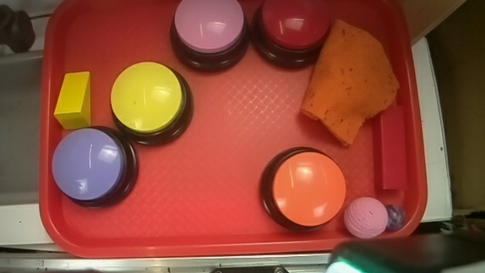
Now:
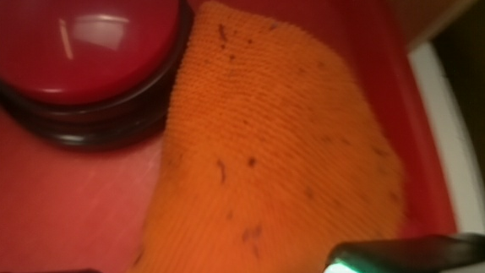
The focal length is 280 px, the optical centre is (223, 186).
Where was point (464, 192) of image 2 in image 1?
[427, 107]
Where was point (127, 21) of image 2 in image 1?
[305, 24]
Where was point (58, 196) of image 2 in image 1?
[268, 83]
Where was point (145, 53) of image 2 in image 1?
[310, 36]
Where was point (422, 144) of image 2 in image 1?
[404, 79]
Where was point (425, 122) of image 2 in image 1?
[407, 71]
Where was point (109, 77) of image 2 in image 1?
[298, 42]
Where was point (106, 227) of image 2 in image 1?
[284, 96]
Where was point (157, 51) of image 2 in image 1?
[314, 35]
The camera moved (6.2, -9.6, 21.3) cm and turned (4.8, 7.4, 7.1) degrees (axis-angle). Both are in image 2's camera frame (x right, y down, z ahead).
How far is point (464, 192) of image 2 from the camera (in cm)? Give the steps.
Match in image 1: (427, 107)
Lens distortion: too large to triangulate
Depth ≈ 13.5 cm
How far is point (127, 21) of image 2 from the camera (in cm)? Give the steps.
Match in image 1: (305, 24)
Lens distortion: too large to triangulate
Depth ≈ 9.6 cm
